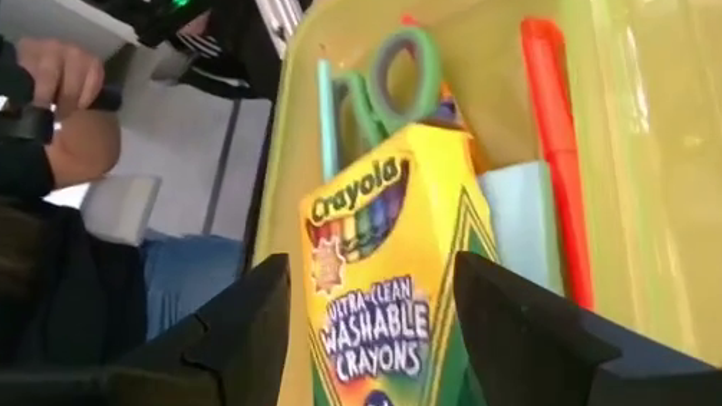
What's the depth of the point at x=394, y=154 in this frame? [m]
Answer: 0.153 m.
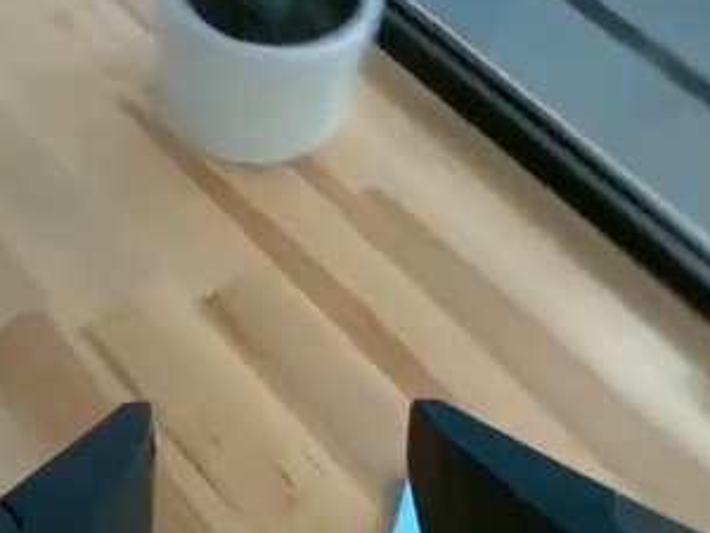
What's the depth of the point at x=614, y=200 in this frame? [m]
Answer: 0.404 m.
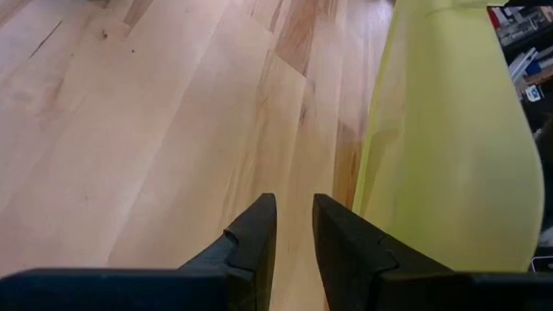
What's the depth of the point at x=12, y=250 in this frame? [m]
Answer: 0.121 m.
